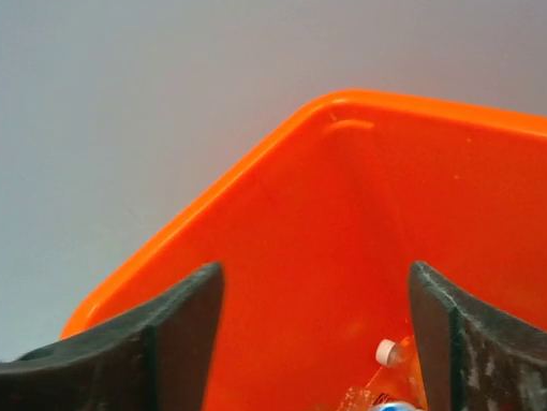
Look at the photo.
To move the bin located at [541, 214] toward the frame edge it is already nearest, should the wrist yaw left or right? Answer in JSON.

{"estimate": "left"}

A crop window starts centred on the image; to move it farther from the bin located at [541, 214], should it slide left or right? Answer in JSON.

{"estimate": "left"}

